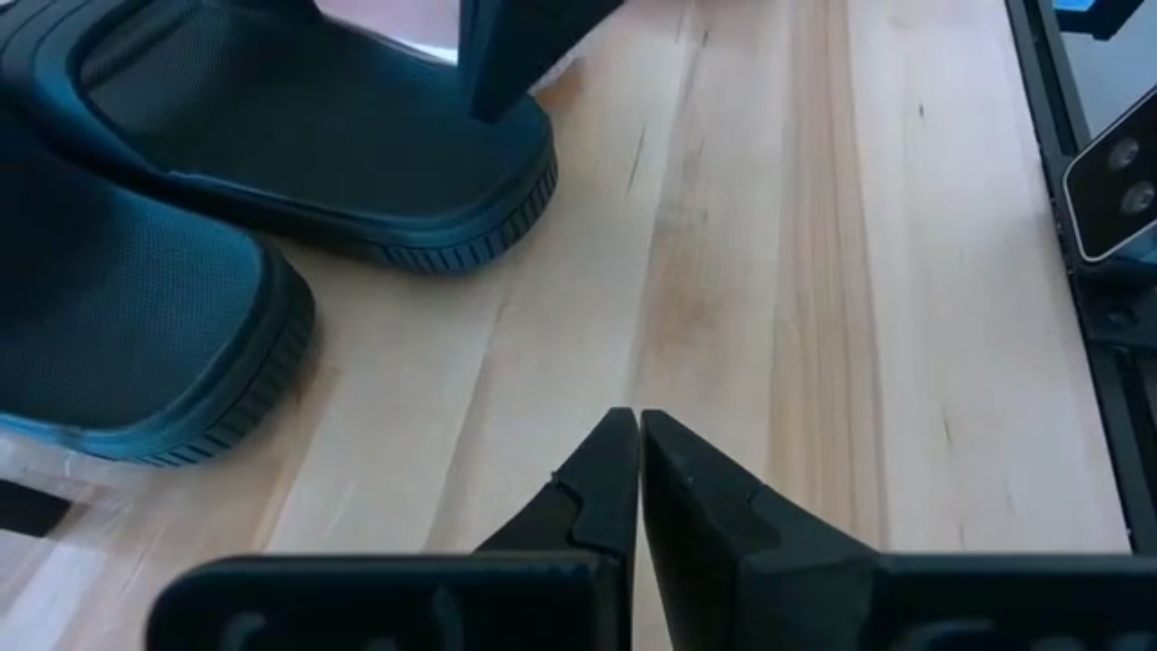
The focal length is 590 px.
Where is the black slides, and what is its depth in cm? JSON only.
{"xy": [125, 326], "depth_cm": 17.3}
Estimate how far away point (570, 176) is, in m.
0.23
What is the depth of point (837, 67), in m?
0.26
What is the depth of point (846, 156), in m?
0.24
